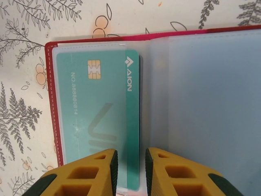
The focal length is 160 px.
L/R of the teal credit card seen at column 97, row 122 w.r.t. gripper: left
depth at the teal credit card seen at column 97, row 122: 10.1 centimeters
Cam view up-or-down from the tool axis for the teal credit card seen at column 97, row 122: up
